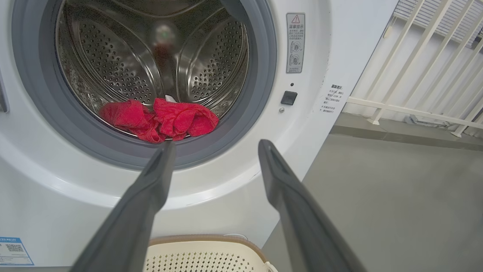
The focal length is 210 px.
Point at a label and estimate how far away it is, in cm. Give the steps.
Position in the image: (295, 17)
Edges: (295, 13), (295, 72)
Size in the image = 72 - 13 = 59 px
True size: about 8.8 cm
Distance = focal length * true size / size in the image = 210 * 8.8 / 59 = 31.3 cm
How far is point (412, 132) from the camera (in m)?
1.514
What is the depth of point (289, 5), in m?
0.290
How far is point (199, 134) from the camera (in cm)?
41.0
